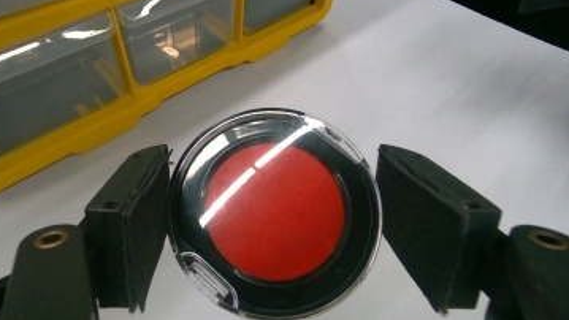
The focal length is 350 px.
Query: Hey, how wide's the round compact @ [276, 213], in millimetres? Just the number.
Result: 50
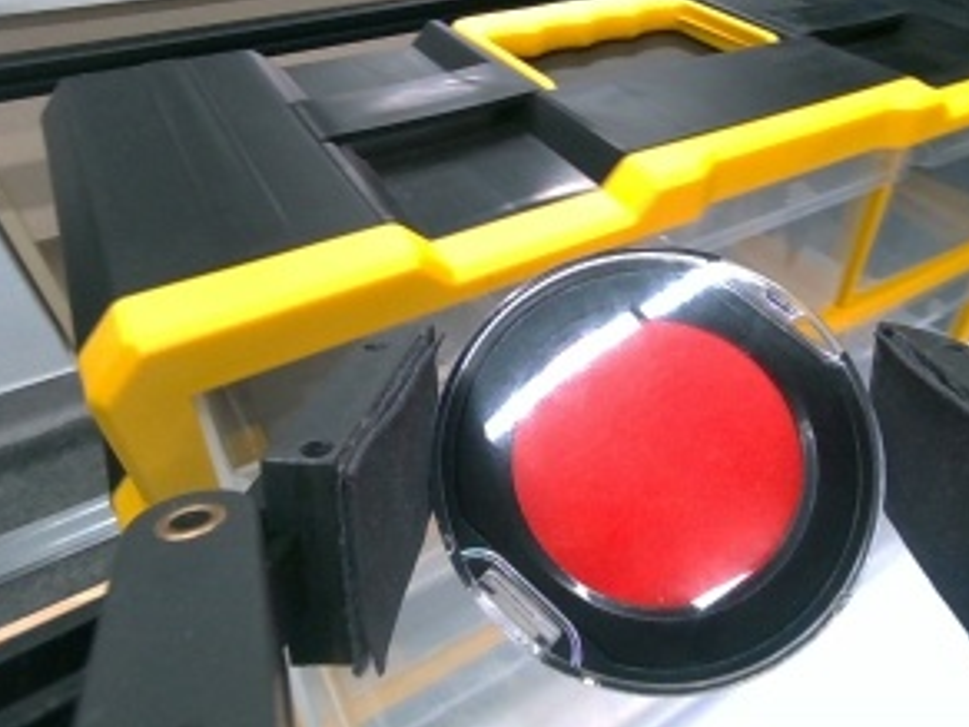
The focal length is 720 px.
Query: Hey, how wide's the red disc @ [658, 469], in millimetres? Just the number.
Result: 33
